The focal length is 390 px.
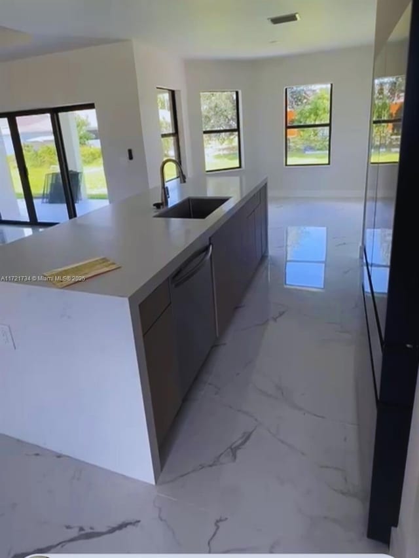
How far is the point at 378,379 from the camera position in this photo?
1.24 meters

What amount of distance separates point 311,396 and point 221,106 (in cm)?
633

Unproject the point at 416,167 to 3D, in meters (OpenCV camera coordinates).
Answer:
(0.52, -0.28, 0.97)

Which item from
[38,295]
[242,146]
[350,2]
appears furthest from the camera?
[242,146]

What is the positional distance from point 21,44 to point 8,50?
401 millimetres

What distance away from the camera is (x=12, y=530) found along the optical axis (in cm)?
149

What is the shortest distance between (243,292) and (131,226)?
127cm

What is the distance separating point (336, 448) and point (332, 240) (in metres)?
3.37

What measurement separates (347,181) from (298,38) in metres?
2.79

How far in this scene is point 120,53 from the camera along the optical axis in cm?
502

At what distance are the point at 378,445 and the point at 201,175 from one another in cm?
374

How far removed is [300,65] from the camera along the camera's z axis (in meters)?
6.81

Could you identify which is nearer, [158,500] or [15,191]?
[158,500]

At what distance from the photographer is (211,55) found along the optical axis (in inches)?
243

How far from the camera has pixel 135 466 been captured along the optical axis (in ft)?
5.47

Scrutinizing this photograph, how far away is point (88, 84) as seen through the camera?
5340mm

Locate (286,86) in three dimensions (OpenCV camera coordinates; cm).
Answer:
(140, -350, 703)

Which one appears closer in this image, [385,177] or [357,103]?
[385,177]

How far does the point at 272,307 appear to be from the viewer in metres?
3.14

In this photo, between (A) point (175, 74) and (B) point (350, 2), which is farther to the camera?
(A) point (175, 74)

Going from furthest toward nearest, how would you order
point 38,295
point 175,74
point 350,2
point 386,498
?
point 175,74, point 350,2, point 38,295, point 386,498

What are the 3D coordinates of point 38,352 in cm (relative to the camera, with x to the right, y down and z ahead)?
(-72, 31, 163)

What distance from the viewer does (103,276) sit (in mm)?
1534
